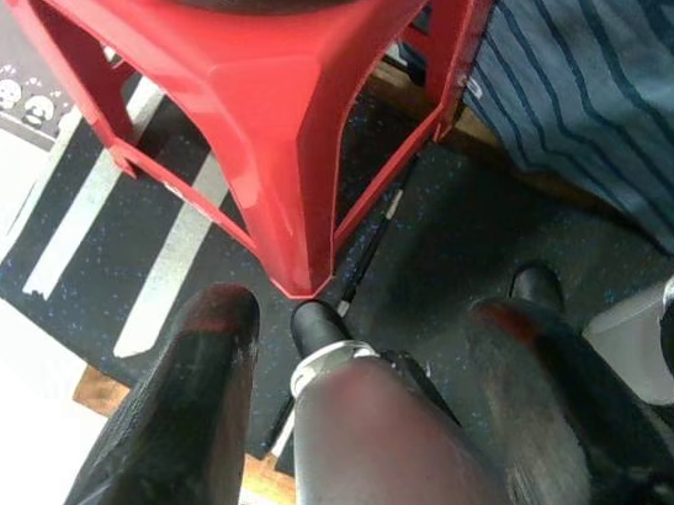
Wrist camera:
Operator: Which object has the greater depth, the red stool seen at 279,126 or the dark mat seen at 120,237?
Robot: The dark mat
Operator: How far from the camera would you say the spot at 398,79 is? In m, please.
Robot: 0.699m
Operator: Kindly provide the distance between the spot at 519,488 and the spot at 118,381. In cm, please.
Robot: 67.9cm
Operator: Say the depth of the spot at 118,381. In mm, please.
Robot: 660mm
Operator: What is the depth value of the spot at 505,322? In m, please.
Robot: 0.086m
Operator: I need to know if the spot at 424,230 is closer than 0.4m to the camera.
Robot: Nope
